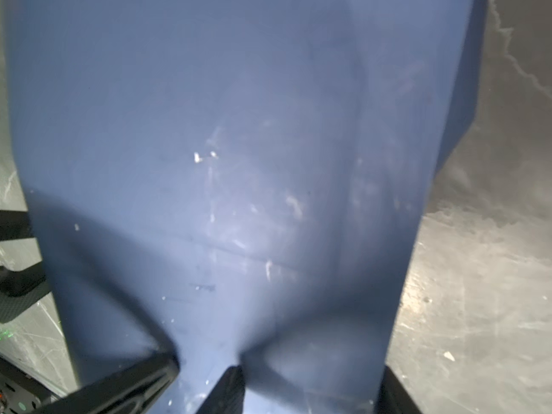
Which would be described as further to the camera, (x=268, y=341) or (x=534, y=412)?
(x=534, y=412)

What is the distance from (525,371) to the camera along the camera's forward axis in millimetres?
129

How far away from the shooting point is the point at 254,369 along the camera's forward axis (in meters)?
0.09

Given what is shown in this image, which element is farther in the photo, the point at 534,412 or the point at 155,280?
the point at 534,412

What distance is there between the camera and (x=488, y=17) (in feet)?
0.33

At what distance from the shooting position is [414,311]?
144 mm

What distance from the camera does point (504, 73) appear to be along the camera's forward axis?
0.341 ft

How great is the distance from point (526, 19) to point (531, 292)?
4.23 inches

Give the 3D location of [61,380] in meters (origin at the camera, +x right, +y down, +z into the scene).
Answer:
(-0.223, 0.172, 0.320)

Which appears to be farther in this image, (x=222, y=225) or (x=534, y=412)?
(x=534, y=412)

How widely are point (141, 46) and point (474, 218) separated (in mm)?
137

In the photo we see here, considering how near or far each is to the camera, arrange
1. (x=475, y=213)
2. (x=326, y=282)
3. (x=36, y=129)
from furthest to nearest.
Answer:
1. (x=475, y=213)
2. (x=36, y=129)
3. (x=326, y=282)

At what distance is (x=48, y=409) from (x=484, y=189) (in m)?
0.17

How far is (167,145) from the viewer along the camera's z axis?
76mm

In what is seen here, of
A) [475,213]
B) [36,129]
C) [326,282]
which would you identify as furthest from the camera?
[475,213]

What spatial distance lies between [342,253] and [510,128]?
97 millimetres

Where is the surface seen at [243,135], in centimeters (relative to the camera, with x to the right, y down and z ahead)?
(-0.7, -1.5, 6.6)

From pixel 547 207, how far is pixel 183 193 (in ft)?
0.47

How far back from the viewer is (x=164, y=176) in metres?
0.08

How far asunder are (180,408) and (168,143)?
9.8 cm

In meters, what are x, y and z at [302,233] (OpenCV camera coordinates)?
(0.007, 0.006, 0.070)

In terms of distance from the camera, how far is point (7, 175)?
0.25m

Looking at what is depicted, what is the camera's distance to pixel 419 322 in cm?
14.5
